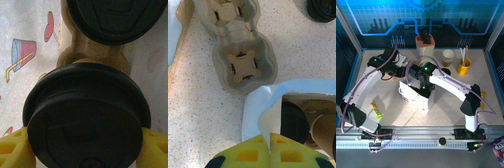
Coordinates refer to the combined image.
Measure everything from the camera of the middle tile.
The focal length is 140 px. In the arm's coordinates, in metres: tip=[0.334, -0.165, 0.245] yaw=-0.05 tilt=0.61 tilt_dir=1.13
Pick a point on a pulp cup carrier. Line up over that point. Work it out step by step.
Pulp cup carrier: at (240, 44)
Where the gripper would land: (243, 112)
Offset right in the picture: about -0.013 m
Offset up in the picture: about 0.124 m
Picture right, in the arm's axes = (cos(yaw), sin(yaw)) = (cos(-0.05), sin(-0.05)) = (0.999, -0.050)
Picture up, in the arm's axes = (-sin(yaw), cos(yaw)) = (0.050, 0.999)
Move = offset right * picture right + offset up * picture up = -0.013 * (0.999, -0.050) + 0.124 * (0.050, 0.999) = (-0.007, 0.125) m
Target = tip + move = (0.334, -0.165) + (-0.007, 0.125) = (0.327, -0.040) m
Distance to move = sqrt((-0.007)^2 + 0.125^2) = 0.125 m
Lined up already (within 0.02 m)? 0.125 >= 0.02, so no
